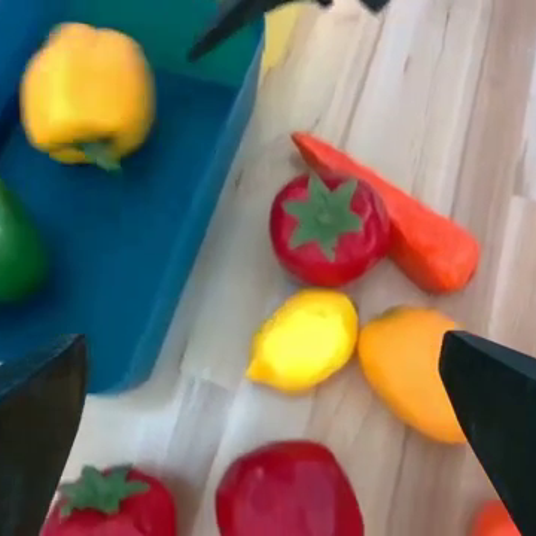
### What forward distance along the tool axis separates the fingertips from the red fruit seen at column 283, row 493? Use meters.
0.072 m

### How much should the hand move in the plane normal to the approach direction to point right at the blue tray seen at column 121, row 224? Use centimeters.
left 7.9 cm / down 2.6 cm

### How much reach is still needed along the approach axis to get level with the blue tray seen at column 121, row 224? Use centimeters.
22.8 cm

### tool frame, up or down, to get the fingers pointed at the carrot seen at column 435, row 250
down

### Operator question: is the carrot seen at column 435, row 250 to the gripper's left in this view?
no

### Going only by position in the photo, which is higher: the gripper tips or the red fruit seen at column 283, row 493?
the gripper tips

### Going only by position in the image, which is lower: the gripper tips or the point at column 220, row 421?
the point at column 220, row 421

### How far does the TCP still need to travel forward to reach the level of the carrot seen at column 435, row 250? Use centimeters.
16.8 cm

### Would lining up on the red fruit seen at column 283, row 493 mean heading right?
yes

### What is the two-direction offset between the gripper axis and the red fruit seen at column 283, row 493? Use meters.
right 0.018 m / down 0.110 m

